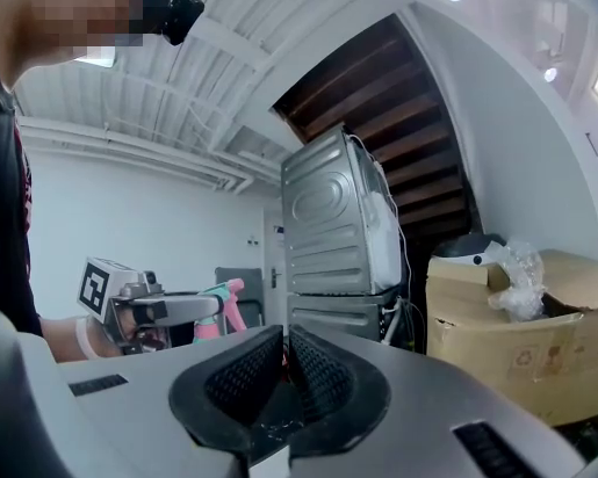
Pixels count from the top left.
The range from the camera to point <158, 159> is 60 in.
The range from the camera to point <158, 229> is 66 in.
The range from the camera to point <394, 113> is 46 in.
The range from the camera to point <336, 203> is 31 in.
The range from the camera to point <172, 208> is 72 in.
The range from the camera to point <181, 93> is 43 in.
